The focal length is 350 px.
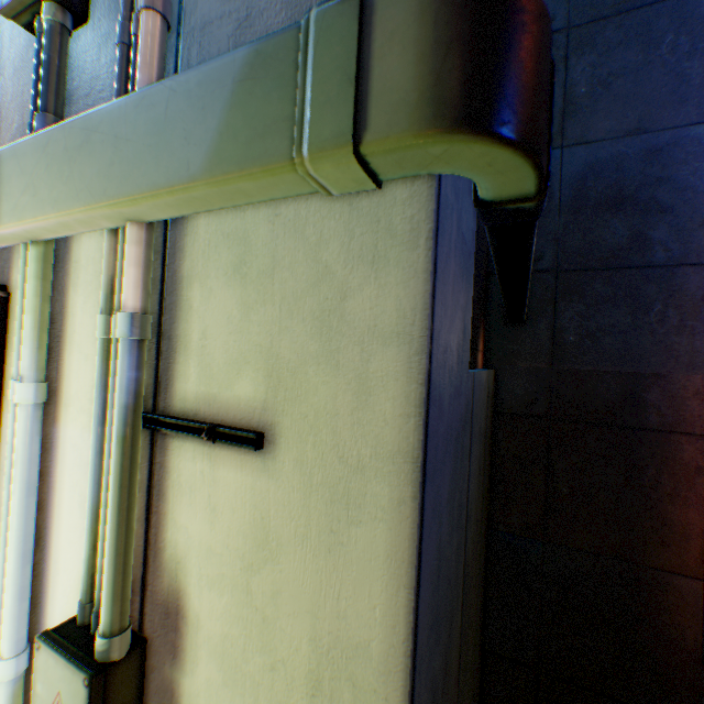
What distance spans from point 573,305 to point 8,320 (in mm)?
3595

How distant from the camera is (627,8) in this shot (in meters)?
2.78

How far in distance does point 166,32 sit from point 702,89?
357 cm

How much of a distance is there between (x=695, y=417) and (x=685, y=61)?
263cm

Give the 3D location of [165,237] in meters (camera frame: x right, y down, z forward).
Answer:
(-0.62, -0.38, 1.17)

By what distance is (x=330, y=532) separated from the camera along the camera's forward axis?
2.85 ft

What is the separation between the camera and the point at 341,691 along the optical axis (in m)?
0.84

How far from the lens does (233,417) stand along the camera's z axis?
1.02m

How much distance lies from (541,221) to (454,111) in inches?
114

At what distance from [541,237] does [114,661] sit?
3.55 m

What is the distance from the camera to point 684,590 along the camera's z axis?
2.50 meters

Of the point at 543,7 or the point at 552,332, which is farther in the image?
the point at 552,332

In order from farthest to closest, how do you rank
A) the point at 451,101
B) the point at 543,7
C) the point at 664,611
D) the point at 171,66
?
1. the point at 664,611
2. the point at 171,66
3. the point at 543,7
4. the point at 451,101

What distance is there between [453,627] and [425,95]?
176cm

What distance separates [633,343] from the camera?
2680mm

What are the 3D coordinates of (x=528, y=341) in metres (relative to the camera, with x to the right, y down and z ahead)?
(1.50, -0.09, 2.98)

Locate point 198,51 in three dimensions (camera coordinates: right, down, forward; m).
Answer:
(-0.50, -0.97, 1.14)

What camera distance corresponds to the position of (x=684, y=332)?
255cm

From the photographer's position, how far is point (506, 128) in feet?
1.93

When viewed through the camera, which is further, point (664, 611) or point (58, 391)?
point (664, 611)

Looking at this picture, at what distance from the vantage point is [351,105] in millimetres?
630

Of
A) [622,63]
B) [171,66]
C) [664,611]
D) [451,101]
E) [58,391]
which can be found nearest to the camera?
[451,101]

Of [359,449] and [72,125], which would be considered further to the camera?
[72,125]
